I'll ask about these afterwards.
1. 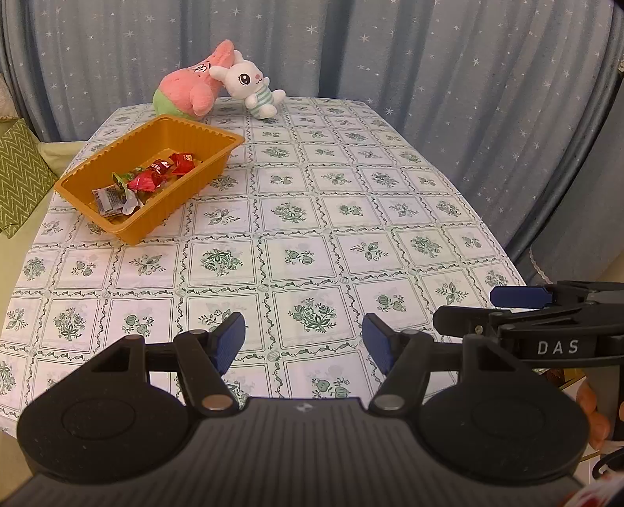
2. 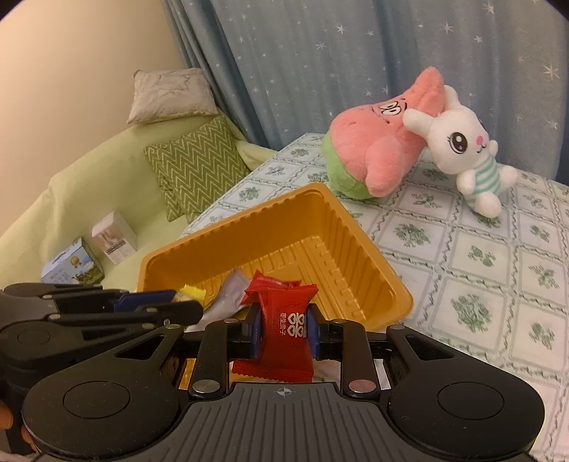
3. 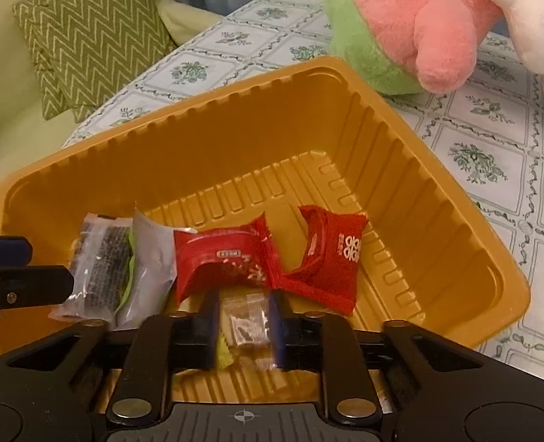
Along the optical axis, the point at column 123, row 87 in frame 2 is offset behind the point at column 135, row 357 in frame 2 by 98.6 cm.
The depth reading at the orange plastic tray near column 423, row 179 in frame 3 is 19.6 cm.
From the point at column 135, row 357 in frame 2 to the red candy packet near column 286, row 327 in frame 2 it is 7.5 cm.
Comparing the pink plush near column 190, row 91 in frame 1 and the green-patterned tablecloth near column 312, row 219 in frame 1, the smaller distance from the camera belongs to the green-patterned tablecloth.
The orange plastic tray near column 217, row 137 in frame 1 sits 46.1 cm from the camera.
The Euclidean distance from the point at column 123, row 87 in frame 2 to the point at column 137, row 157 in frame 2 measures 49.1 cm.
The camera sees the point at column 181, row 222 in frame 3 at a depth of 27.0 cm.
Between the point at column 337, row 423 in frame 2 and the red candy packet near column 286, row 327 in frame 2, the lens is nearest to the point at column 337, row 423 in frame 2.
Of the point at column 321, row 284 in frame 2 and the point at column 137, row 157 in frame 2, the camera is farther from the point at column 137, row 157 in frame 2.
